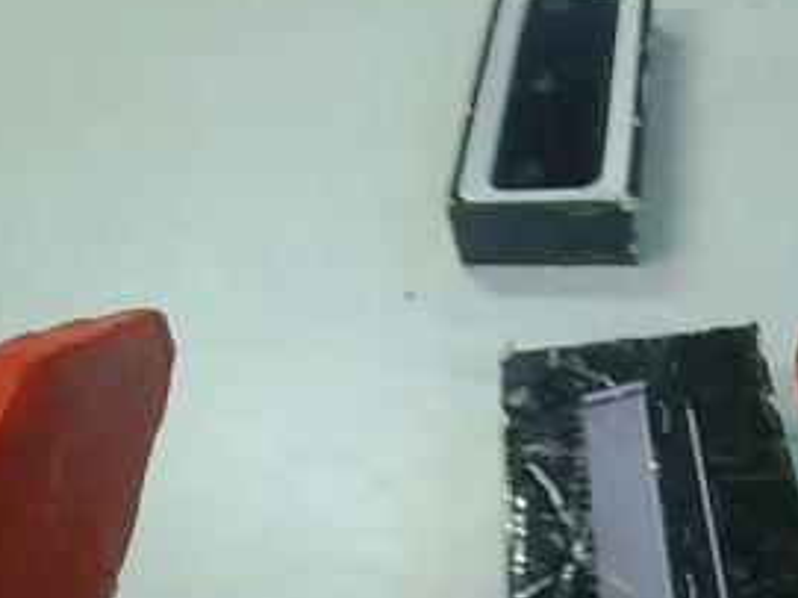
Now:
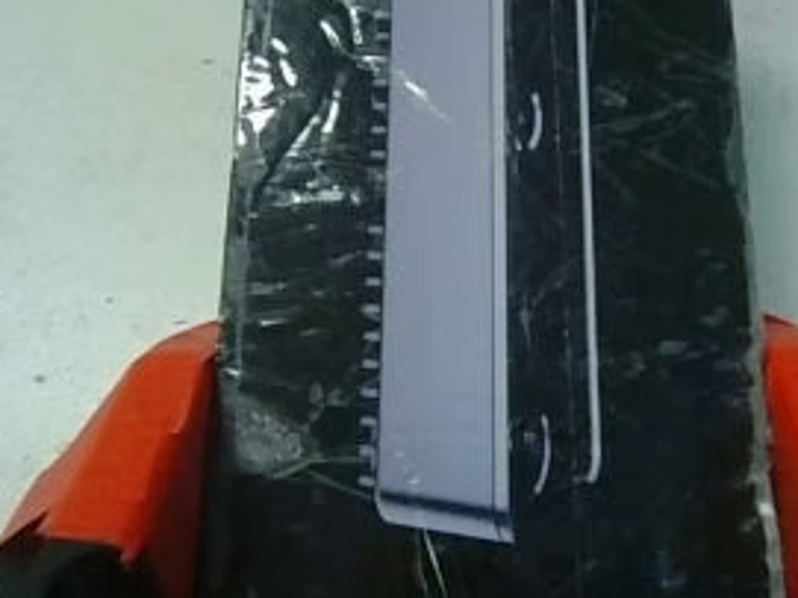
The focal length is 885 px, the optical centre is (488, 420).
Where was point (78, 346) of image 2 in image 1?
[366, 216]
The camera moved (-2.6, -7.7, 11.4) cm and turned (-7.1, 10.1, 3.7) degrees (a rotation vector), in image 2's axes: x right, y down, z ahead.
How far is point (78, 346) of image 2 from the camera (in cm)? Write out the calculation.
Same point in image 1: (366, 216)
Lens distortion: small
With the camera's turn undone = (366, 216) rotated by (7.1, -10.1, -3.7) degrees = (175, 99)
Disparity in y = 99 - 346 = -247 px
Pixels from centre = 99 - 420 = -321 px
Depth = (focal length * move down - pixels from centre * move ahead) / disparity = (885 * (-7.7) - (-321) * 11.4) / (-247) = (-6814.5 - (-3659.4)) / (-247) = -3155.1 / (-247) = 12.8 cm
